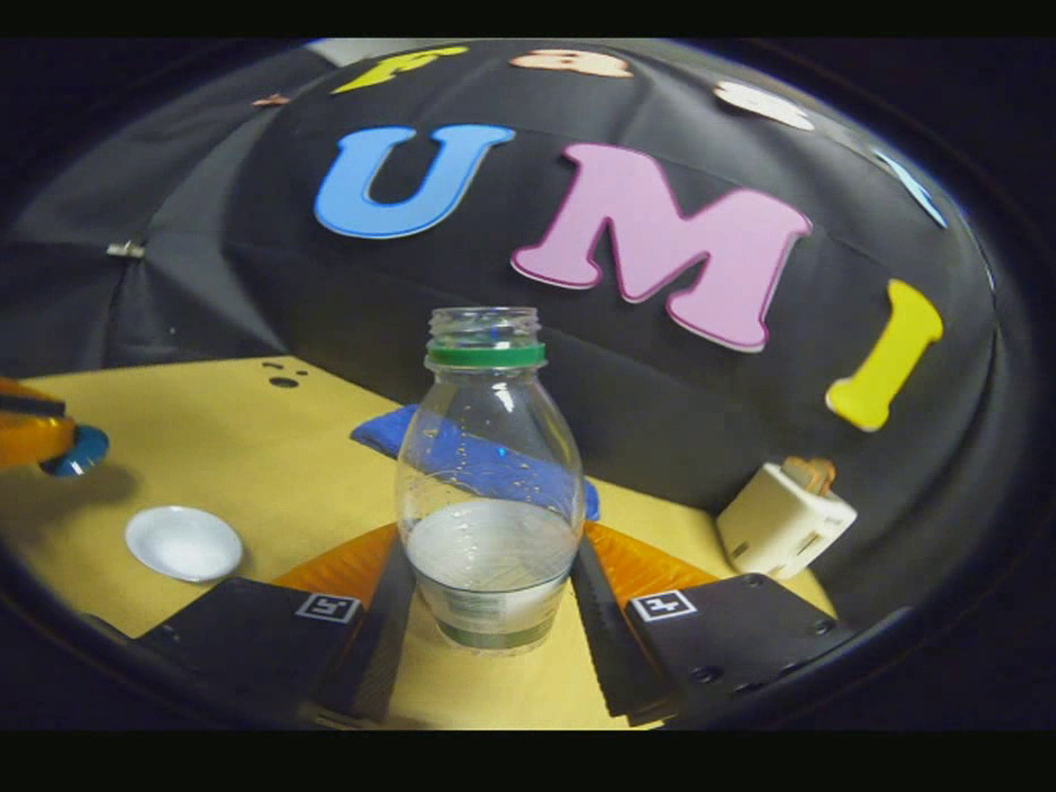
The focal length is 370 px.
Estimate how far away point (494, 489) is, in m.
0.099
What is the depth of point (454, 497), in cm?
10.1
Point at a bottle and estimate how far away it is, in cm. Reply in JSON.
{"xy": [491, 473], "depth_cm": 9.9}
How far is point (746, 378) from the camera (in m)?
0.461
